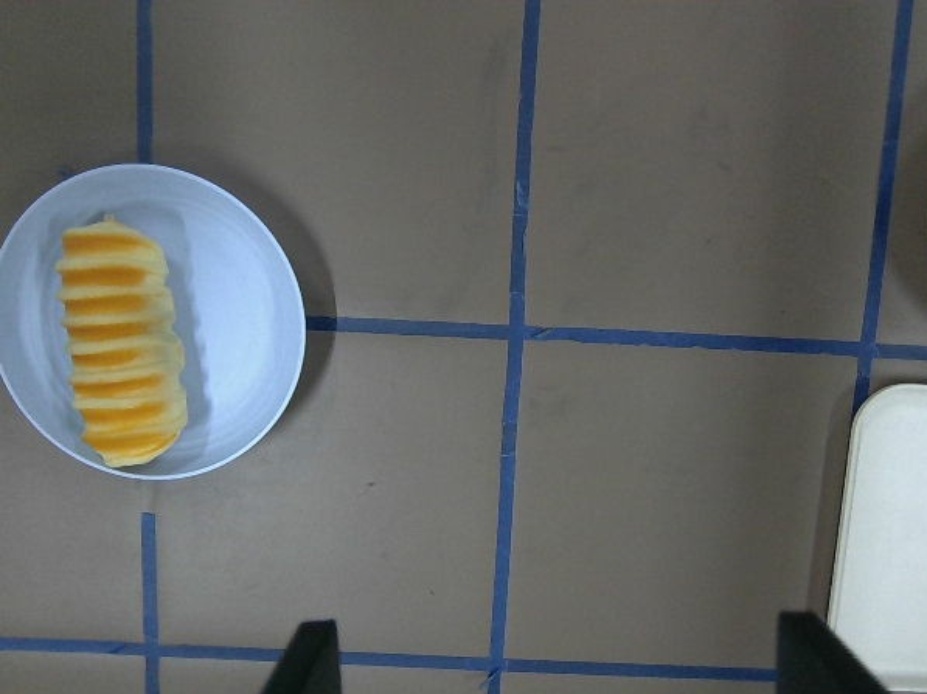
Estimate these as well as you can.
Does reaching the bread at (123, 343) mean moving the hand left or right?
left

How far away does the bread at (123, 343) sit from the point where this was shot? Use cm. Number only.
43.8

